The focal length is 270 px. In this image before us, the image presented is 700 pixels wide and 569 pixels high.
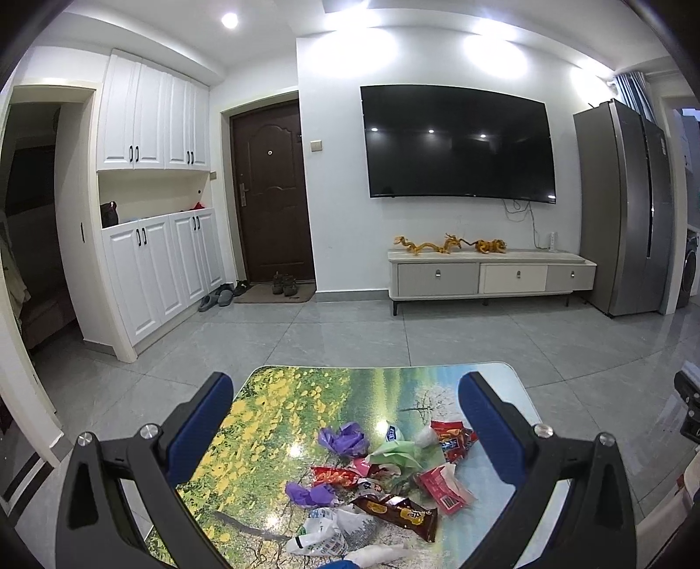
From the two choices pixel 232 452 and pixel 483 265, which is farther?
pixel 483 265

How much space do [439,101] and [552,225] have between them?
4.535ft

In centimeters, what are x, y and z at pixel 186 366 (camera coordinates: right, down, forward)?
(-99.0, 44.0, 141.0)

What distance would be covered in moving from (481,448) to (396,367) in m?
0.27

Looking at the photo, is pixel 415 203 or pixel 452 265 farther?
pixel 415 203

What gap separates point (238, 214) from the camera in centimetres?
270.0

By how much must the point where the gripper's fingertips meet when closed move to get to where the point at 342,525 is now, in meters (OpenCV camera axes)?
(-0.004, 0.231, 0.095)

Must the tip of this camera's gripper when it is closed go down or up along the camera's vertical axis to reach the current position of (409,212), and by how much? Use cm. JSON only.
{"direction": "up", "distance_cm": 64.7}

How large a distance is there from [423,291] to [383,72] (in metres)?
1.73

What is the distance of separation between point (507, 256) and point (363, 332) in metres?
1.18

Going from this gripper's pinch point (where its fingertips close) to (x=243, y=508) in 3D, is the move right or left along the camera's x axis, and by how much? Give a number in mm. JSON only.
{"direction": "left", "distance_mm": 142}

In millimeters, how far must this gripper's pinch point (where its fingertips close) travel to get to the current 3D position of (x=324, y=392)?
409

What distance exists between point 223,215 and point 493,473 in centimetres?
289.1

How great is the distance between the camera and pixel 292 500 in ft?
0.89

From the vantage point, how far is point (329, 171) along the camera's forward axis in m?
1.89

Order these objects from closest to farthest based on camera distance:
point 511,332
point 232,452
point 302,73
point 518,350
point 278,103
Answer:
point 232,452 < point 518,350 < point 511,332 < point 302,73 < point 278,103

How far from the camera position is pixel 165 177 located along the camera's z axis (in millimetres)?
1863

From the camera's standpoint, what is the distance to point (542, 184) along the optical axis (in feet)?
5.23

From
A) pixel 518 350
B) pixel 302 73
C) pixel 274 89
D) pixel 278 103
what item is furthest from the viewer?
pixel 278 103

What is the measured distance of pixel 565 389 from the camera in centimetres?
90.9

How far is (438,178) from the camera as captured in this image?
173.3 centimetres

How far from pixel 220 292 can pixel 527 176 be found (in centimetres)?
296.5

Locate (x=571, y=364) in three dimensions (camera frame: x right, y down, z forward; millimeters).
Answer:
(1239, 382, 1058)

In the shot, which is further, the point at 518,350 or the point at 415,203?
the point at 415,203

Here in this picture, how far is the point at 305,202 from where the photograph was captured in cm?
257.8

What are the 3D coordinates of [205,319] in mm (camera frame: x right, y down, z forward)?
(-1208, 209, 2085)

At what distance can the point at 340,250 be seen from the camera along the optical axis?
2096 millimetres
